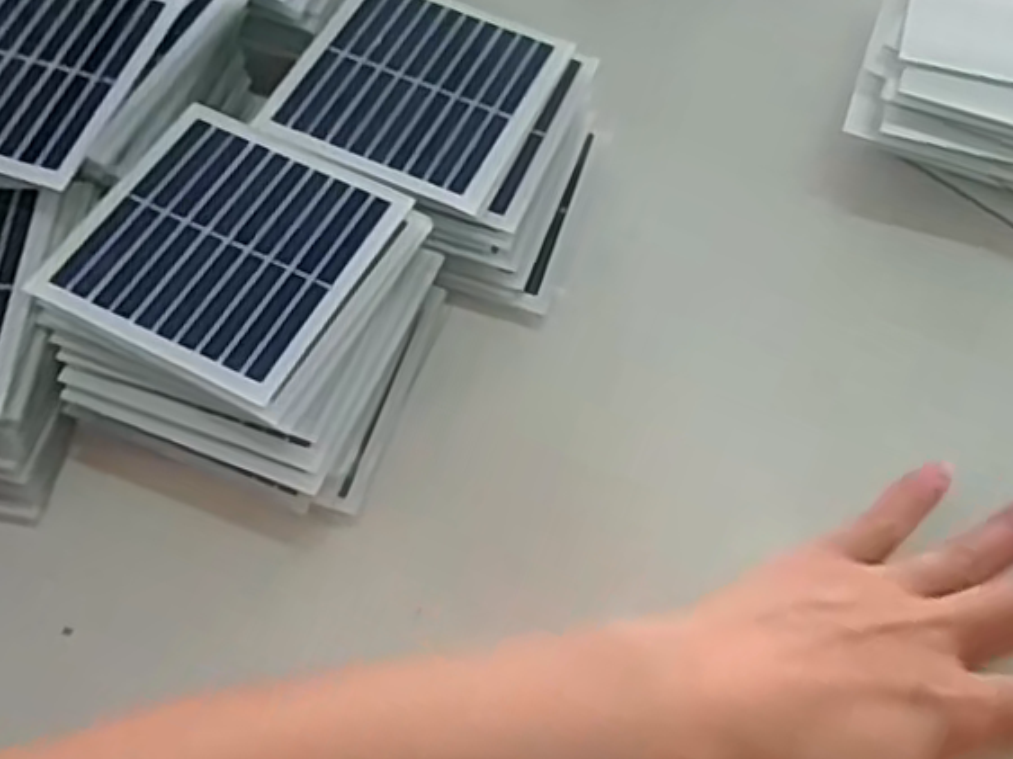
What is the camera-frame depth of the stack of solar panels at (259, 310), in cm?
36.3
